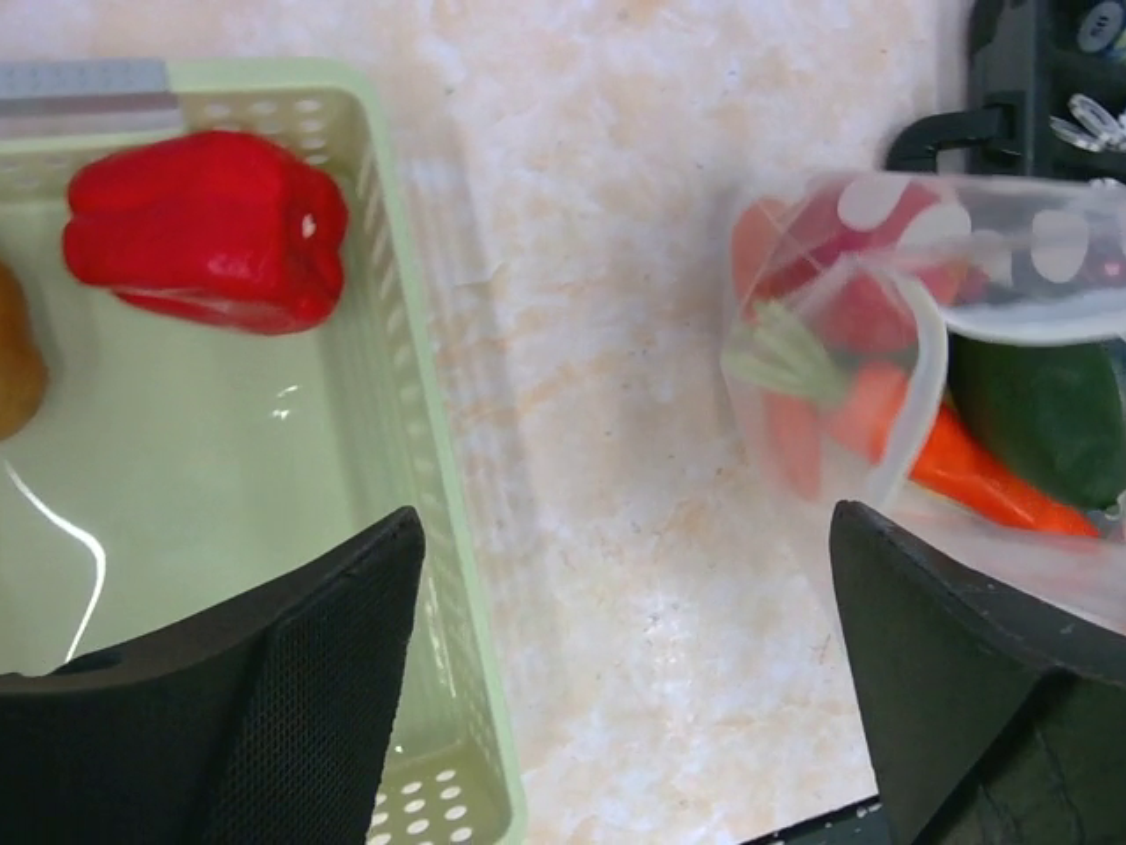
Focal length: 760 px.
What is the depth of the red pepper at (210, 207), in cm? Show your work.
Real size ≈ 7.0 cm
Endpoints: (190, 319), (225, 132)
Apparent size = √((225 - 190)² + (319 - 132)²) = 190 px
Distance from the camera = focal length × real size / apparent size = 760 × 7.0 / 190 = 28.0 cm
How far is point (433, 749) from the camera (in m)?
0.35
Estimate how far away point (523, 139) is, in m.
0.37
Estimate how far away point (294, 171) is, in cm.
27.4
